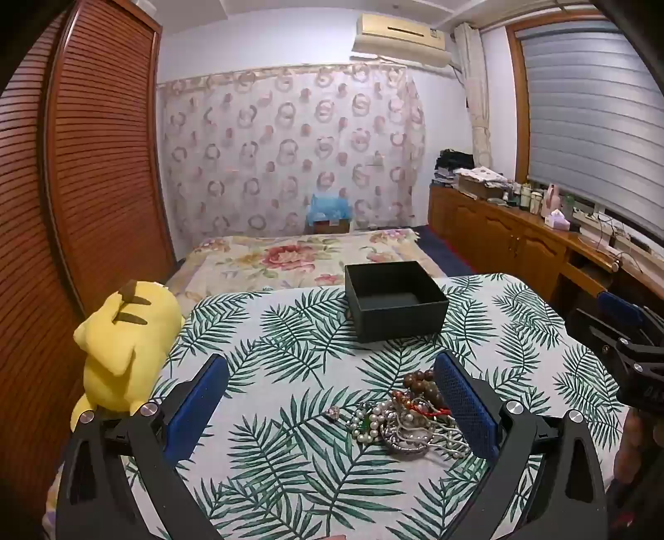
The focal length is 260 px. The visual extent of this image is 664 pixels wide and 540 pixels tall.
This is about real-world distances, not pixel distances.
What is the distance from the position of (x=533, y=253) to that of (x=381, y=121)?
5.218ft

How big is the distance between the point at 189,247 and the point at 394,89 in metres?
2.34

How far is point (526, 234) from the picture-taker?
117.5cm

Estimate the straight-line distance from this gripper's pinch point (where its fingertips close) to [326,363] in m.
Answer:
0.19

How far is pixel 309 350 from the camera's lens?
333 millimetres

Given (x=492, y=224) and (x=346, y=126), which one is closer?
(x=492, y=224)

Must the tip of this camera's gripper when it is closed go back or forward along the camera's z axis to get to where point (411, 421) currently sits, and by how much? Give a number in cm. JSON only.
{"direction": "forward", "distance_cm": 8.8}

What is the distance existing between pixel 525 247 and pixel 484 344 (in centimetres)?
130.8

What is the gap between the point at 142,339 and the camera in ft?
1.54

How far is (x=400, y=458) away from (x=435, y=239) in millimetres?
1420

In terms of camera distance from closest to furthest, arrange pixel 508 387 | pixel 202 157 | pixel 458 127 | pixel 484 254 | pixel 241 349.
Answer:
pixel 508 387, pixel 241 349, pixel 484 254, pixel 202 157, pixel 458 127

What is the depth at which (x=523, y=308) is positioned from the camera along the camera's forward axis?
381 mm

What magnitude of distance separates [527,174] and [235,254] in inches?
86.12

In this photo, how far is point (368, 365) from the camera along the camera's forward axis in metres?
0.31

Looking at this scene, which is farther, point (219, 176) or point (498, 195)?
point (219, 176)

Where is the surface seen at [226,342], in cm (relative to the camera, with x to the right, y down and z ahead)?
(-15.3, 8.7, 34.4)

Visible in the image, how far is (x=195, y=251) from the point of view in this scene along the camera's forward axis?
1.30 meters

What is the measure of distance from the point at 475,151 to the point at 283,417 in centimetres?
239.1

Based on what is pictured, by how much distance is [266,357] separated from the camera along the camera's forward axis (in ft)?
1.06

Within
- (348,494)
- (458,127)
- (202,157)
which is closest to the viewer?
(348,494)

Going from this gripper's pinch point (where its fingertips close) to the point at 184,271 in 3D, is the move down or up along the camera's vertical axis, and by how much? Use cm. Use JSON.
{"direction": "up", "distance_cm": 9.3}

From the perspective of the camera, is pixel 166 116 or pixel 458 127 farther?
pixel 458 127

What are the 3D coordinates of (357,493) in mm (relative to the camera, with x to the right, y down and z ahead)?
(23, 185, 167)

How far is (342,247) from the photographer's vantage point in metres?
1.37

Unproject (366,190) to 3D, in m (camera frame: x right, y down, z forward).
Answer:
(0.308, -0.814, 2.134)

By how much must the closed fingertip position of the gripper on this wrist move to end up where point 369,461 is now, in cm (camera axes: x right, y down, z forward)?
(3.6, 13.3, 6.5)

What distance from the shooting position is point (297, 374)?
0.30 meters
